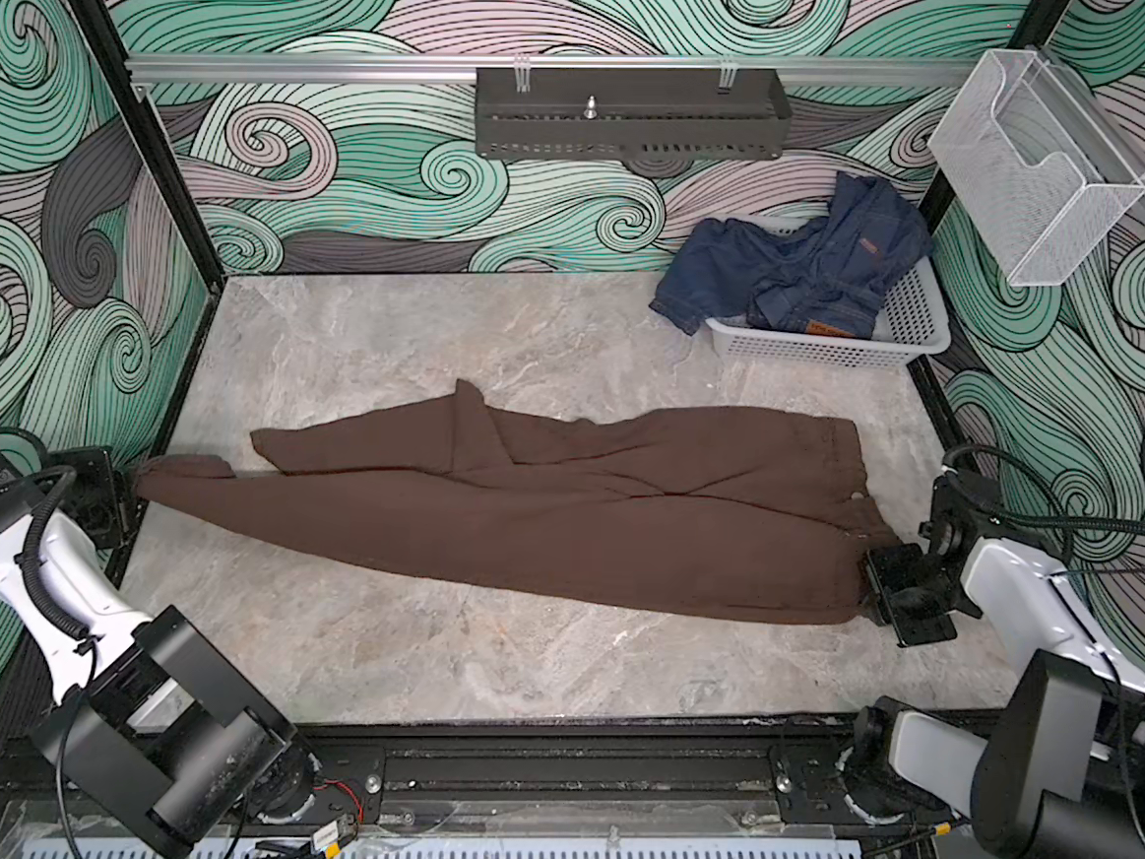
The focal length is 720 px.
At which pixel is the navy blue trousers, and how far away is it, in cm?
(827, 275), 116.1 cm
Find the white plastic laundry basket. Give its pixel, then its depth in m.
(915, 320), 1.105 m
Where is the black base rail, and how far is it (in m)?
(356, 759), 0.767 m
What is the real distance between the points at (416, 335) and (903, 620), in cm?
76.9
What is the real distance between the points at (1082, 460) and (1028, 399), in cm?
11.8
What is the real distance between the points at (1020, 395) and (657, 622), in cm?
60.1
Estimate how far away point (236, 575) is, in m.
0.901
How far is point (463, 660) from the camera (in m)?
0.836
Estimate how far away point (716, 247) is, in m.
1.163
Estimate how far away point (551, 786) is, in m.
0.760
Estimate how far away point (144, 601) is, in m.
0.875
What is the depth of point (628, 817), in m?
0.730
